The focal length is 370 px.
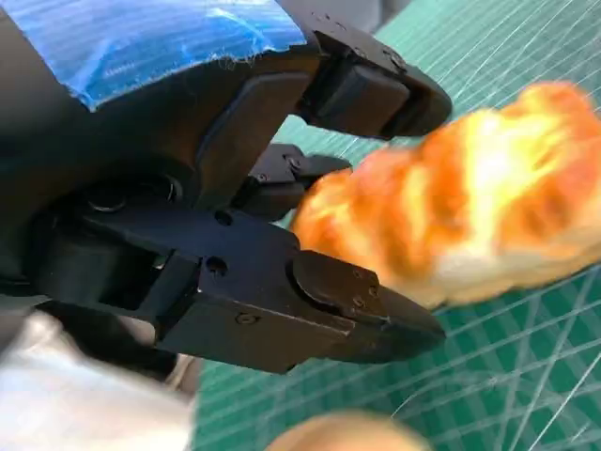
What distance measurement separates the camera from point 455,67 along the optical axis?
21.4 cm

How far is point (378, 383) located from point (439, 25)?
24.7 cm

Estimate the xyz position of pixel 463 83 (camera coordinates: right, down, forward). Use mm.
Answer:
(90, -79, 200)

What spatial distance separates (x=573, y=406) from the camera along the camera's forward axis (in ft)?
0.292

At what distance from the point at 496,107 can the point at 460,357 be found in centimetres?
12.0

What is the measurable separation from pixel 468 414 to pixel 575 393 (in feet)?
0.089

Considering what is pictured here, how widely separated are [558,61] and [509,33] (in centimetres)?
4.8

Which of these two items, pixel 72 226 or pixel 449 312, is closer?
pixel 72 226

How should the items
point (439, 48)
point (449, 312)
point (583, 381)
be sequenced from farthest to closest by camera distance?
point (439, 48)
point (449, 312)
point (583, 381)

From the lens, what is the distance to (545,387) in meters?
0.095

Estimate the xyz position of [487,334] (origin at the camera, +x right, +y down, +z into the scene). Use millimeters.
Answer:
(58, 33, 113)

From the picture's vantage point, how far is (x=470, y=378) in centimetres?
10.8

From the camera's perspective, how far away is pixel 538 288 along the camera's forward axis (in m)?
0.111

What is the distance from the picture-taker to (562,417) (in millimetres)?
89

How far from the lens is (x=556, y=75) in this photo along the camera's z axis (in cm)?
15.7

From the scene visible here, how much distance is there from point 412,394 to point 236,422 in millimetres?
85

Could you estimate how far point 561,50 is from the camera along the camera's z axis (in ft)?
0.538

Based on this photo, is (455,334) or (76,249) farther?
(455,334)

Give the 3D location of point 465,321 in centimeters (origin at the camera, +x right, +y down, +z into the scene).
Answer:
(5.4, 3.1, 12.0)

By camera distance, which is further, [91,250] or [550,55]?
[550,55]

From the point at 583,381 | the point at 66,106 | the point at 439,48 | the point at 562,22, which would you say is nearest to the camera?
the point at 66,106

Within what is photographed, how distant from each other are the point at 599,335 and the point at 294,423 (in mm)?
103

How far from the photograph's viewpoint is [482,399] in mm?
103
